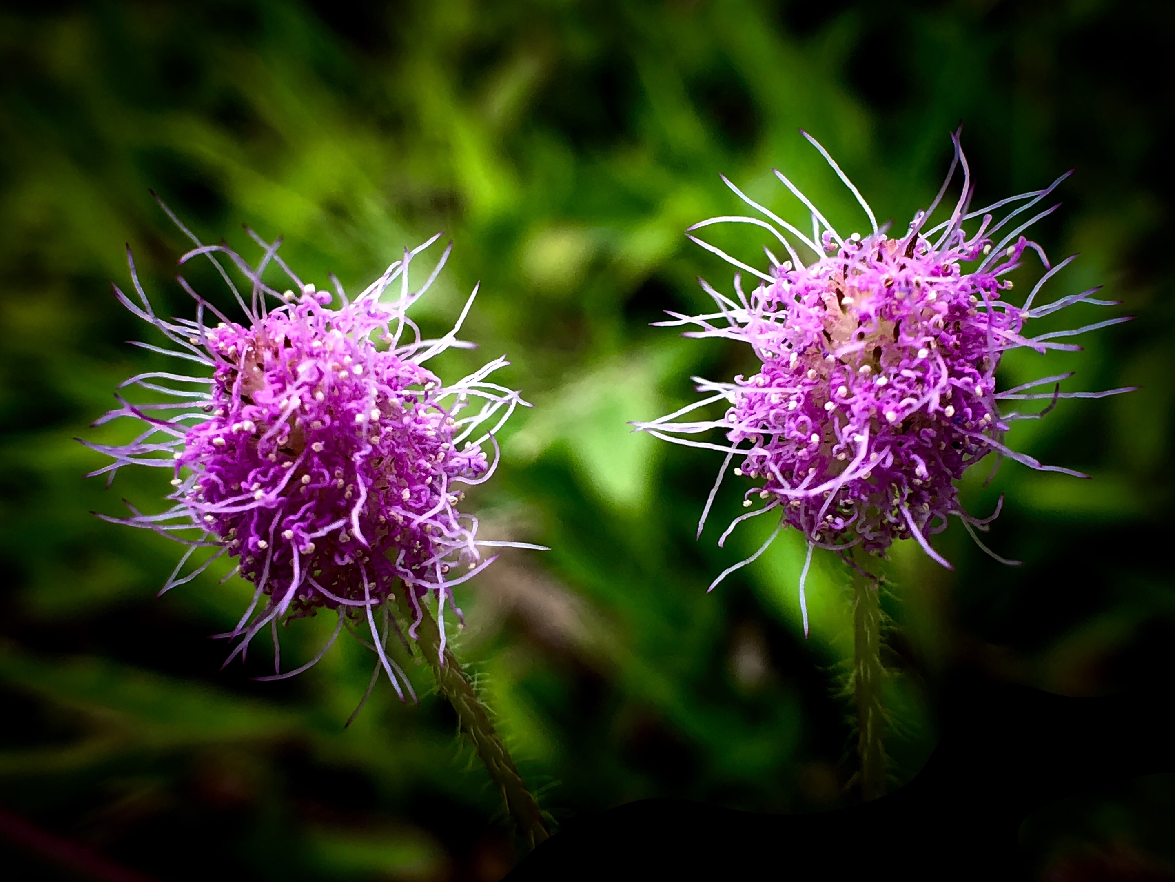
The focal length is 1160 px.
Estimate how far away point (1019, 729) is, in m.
0.038
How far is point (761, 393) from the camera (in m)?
0.038
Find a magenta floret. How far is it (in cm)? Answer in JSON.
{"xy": [873, 368], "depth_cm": 3.6}
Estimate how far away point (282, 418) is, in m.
0.036
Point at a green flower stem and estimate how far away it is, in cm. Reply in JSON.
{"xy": [476, 724], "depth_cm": 4.0}
